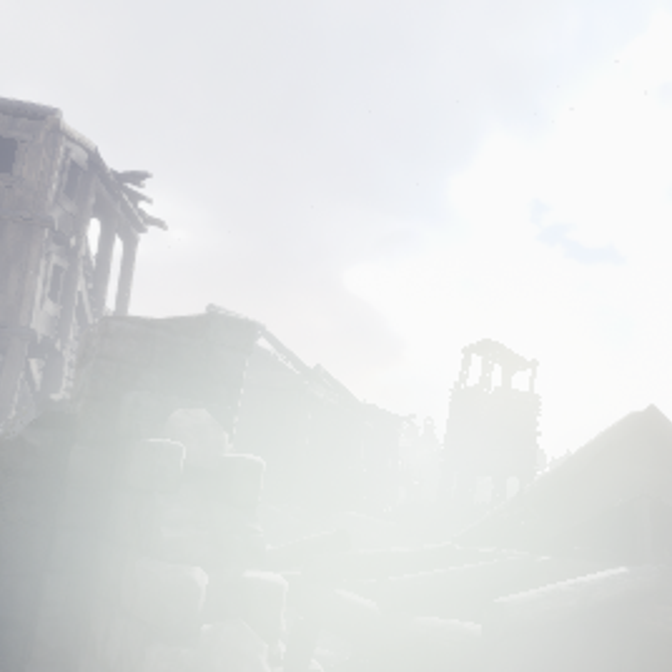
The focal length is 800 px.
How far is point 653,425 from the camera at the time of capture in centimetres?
1539

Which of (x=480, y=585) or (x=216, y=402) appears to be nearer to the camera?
(x=216, y=402)

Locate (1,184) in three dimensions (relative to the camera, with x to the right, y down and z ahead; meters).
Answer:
(-7.86, -3.52, 21.99)

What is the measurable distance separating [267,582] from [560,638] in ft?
20.5

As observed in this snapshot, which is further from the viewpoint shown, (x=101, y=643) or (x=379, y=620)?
(x=379, y=620)

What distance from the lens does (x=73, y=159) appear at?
23.4m

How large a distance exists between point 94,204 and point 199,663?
73.6 feet

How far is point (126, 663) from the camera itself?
5.45 meters

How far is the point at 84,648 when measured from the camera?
6394 mm

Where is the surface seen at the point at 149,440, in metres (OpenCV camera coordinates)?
(-1.28, 0.80, 6.13)

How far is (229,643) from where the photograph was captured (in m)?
4.78

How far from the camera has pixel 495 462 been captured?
37.4 m

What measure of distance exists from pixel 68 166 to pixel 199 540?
1939 centimetres

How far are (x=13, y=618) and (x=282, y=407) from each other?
28962mm

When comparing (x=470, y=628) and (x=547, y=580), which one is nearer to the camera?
(x=470, y=628)

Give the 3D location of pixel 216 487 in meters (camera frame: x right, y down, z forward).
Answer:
(-0.82, 1.16, 6.11)

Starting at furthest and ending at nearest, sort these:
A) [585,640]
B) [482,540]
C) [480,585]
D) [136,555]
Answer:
[482,540]
[480,585]
[585,640]
[136,555]

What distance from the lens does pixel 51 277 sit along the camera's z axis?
76.2ft

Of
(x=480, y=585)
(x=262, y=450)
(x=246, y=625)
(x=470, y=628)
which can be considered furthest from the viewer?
(x=262, y=450)

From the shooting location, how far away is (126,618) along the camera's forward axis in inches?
223

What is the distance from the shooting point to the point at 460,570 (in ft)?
34.0

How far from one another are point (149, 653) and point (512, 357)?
36.1m

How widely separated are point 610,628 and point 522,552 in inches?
107
